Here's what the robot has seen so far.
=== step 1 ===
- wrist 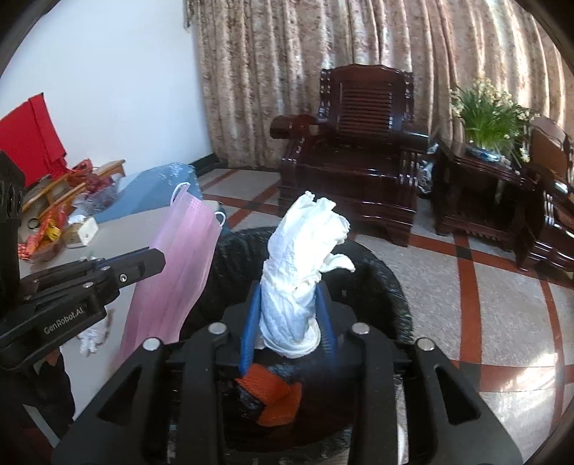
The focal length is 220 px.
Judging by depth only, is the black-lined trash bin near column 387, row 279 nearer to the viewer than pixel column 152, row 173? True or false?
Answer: true
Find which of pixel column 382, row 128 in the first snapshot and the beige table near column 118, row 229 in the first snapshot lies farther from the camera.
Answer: pixel column 382, row 128 in the first snapshot
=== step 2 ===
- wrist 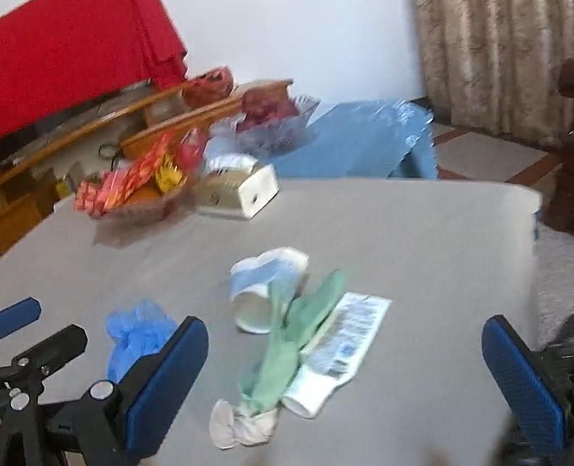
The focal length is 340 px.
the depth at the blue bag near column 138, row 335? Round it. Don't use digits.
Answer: twenty-nine centimetres
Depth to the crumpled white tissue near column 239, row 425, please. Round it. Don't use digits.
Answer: twenty-three centimetres
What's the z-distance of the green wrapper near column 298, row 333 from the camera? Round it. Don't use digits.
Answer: twenty-five centimetres
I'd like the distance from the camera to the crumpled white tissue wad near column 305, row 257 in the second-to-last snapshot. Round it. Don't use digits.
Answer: eleven centimetres
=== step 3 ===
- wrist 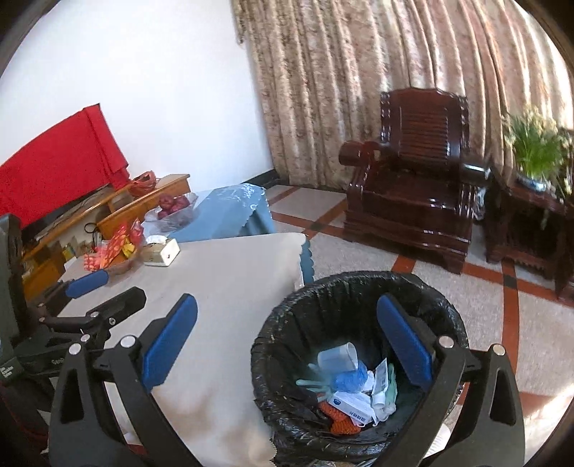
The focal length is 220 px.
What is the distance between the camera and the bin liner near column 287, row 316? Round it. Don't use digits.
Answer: thirty-six centimetres
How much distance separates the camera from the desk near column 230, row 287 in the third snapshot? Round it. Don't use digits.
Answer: forty-nine centimetres
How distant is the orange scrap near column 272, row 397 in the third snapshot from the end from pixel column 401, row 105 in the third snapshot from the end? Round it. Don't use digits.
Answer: one hundred sixty-three centimetres
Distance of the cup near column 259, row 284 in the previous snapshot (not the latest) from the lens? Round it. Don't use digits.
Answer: thirty centimetres
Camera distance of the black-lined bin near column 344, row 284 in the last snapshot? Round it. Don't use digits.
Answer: forty centimetres
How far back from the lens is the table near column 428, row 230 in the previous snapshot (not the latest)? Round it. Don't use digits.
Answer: thirty-seven centimetres
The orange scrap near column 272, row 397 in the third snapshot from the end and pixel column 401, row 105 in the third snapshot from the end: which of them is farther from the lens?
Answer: pixel column 401, row 105 in the third snapshot from the end
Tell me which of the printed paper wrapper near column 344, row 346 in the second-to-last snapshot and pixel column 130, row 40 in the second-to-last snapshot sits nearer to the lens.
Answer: the printed paper wrapper near column 344, row 346 in the second-to-last snapshot
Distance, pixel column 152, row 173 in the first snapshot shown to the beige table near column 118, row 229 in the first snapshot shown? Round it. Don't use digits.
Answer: fifty-six centimetres
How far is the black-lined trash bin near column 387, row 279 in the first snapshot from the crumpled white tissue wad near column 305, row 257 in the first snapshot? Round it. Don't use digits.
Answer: seventeen centimetres
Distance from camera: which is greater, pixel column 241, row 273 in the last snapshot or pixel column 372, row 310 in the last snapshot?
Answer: pixel column 241, row 273 in the last snapshot
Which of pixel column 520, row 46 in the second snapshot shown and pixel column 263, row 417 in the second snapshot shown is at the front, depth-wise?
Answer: pixel column 263, row 417 in the second snapshot shown
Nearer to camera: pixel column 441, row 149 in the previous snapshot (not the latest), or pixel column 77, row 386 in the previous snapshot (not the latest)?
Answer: pixel column 77, row 386 in the previous snapshot (not the latest)
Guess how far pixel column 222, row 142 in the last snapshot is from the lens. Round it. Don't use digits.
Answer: two hundred sixteen centimetres
